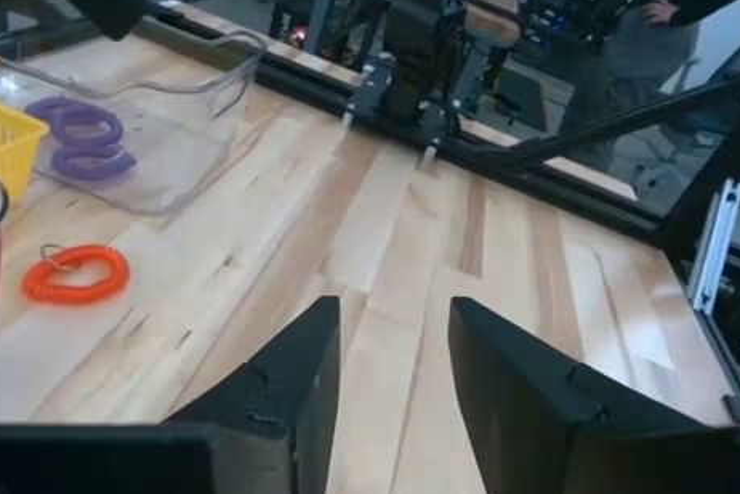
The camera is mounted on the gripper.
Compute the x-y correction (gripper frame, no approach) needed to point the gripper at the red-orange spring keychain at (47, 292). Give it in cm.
18 to the left; 8 down
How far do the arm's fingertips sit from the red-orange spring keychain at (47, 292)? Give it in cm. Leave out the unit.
26
